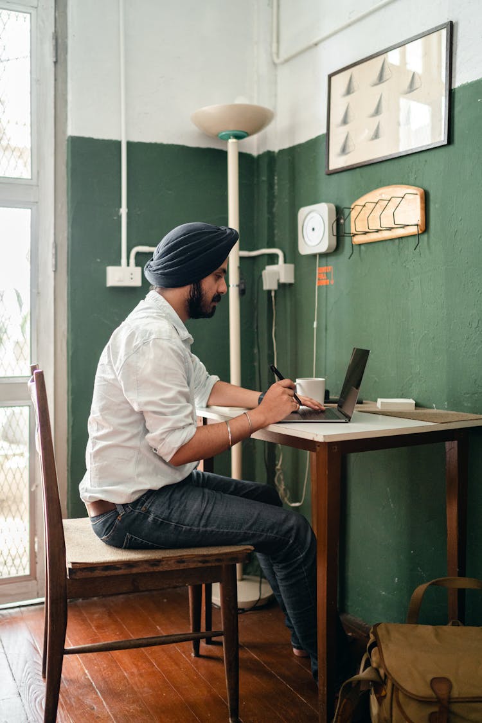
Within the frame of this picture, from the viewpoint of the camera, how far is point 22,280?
2699 millimetres

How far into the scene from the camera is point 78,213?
8.87ft

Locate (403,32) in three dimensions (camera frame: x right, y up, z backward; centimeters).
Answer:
(54, 108, -226)

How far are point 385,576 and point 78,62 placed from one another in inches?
87.8

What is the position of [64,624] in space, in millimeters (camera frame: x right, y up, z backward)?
(-436, -650, -1703)

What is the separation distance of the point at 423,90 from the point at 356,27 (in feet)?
1.61

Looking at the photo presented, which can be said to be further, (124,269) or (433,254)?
(124,269)

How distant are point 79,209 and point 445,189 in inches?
54.8

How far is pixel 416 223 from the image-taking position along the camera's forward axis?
7.23 feet

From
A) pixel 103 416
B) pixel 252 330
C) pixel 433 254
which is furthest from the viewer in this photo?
pixel 252 330

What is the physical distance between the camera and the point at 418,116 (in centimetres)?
219

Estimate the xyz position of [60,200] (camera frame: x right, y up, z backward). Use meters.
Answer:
(-0.71, 0.63, -2.70)

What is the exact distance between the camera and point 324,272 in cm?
267

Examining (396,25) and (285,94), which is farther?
(285,94)

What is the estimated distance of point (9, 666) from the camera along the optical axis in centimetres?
217

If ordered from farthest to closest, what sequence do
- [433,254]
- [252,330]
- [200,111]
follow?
[252,330] → [200,111] → [433,254]

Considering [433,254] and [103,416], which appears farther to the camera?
[433,254]

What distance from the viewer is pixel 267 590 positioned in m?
2.77

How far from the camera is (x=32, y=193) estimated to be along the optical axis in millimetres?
2688

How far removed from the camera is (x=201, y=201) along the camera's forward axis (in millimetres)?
2945

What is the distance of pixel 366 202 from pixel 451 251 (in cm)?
42

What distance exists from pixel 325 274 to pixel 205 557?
131 centimetres

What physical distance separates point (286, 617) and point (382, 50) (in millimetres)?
1909
